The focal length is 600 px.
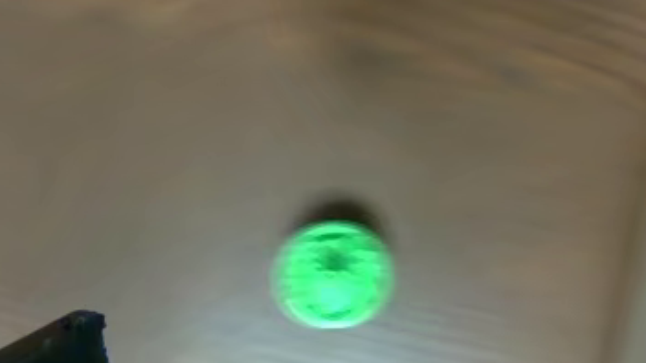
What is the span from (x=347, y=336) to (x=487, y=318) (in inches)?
2.97

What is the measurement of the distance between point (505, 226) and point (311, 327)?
4.62 inches

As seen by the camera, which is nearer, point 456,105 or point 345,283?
point 345,283

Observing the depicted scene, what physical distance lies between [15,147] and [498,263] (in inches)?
10.40

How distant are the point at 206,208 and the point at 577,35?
224mm

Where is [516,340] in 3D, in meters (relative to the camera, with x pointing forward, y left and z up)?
(0.320, -0.105, -0.086)

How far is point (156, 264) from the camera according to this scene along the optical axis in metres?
0.328

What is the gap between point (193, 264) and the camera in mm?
327

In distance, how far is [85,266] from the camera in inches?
13.00

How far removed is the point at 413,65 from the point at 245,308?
0.520 feet

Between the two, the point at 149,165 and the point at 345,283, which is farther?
the point at 149,165

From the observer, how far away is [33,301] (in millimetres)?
332

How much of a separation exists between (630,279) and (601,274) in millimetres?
17

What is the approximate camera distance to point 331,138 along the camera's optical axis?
32.3 centimetres

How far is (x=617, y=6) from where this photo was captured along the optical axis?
1.027 ft

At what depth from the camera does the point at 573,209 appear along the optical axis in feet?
1.039

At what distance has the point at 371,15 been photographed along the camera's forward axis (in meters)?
0.320

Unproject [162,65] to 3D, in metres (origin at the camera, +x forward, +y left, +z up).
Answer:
(0.326, 0.085, 0.063)

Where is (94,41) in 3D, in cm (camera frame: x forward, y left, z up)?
(32.8, 12.2, 7.6)

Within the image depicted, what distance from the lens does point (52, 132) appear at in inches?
12.99

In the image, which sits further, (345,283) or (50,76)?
(50,76)
